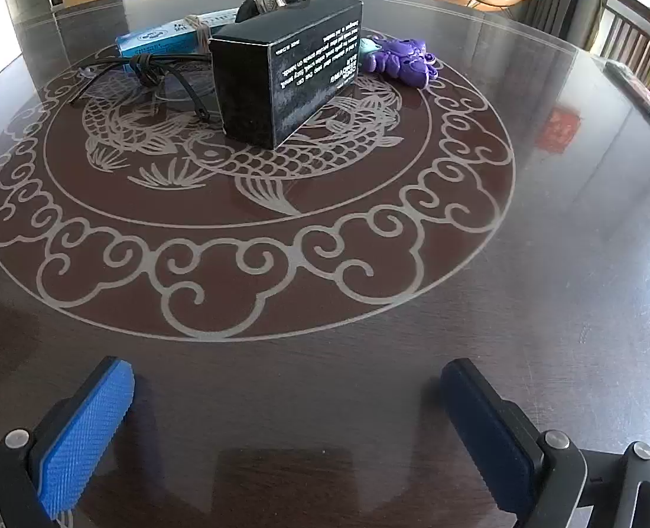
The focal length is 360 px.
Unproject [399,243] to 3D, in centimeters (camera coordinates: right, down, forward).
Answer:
(3.1, -0.8, 14.9)

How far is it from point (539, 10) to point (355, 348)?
267.6cm

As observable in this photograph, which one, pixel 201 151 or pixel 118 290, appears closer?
pixel 118 290

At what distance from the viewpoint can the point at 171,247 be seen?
0.138 meters

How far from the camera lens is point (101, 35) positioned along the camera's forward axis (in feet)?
0.952

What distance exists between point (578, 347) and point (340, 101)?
0.610 feet

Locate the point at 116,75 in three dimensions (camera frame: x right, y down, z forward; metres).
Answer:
(-0.161, -0.150, 0.225)

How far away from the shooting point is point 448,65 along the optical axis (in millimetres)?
265

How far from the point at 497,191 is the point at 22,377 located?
0.770ft

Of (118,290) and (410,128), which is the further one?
(410,128)

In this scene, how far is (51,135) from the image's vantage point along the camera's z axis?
18.0 centimetres

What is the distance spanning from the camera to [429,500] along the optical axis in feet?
0.310

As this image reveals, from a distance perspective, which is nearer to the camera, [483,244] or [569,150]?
[483,244]

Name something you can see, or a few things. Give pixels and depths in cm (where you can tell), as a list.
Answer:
- black cable (154, 69)
- blue box (161, 38): 21.0 cm
- purple toy (403, 56): 22.0 cm
- black box (289, 69): 14.9 cm

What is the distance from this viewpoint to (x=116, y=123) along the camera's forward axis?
186 mm

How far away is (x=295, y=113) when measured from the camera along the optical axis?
174mm

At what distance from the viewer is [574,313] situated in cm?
13.7

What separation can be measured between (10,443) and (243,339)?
0.269ft
